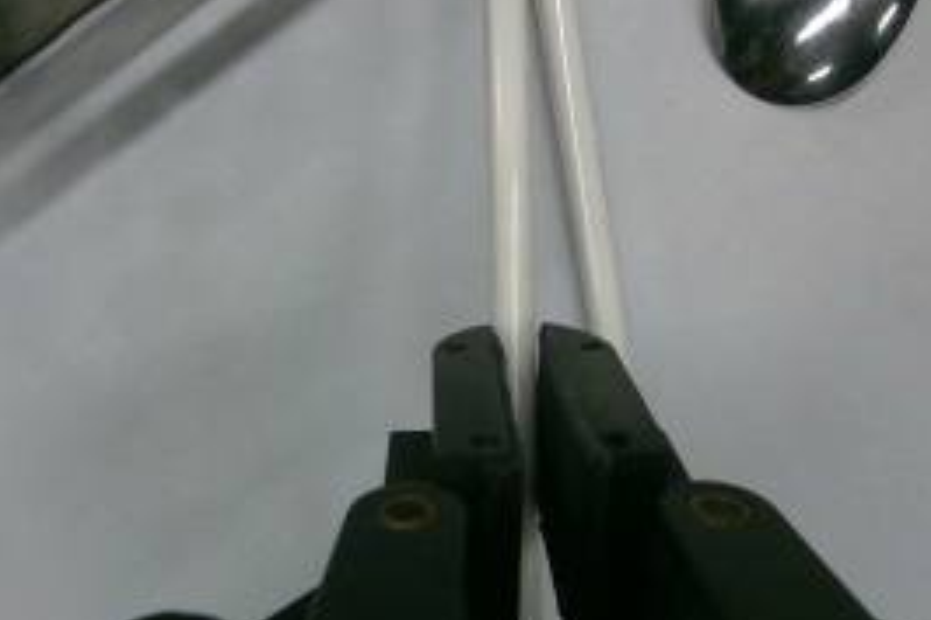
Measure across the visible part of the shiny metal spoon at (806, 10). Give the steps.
Physical size ≈ 4.0 cm
Edge pixels: (715, 10), (911, 10)
Apparent size = 911 - 715 = 196 px
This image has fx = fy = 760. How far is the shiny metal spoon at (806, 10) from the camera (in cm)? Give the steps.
Depth = focal length * physical size / apparent size = 760 * 4.0 / 196 = 15.5 cm
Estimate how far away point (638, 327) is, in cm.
14.7
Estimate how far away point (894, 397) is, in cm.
14.7
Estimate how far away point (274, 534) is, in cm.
14.2
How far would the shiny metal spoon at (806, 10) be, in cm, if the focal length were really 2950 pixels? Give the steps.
Depth = focal length * physical size / apparent size = 2950 * 4.0 / 196 = 60.2 cm
